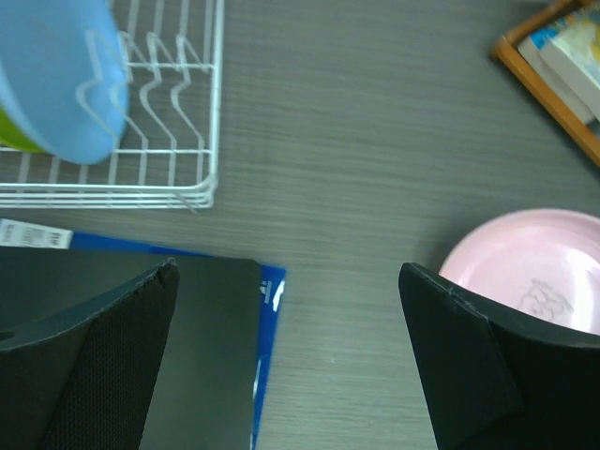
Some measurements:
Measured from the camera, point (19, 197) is 38.0 centimetres away.
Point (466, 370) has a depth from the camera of 9.5 centimetres.
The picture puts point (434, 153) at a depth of 44.7 centimetres.
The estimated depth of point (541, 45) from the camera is 45.5 centimetres.
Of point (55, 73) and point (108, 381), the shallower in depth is point (108, 381).
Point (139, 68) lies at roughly 44.2 centimetres from the camera.
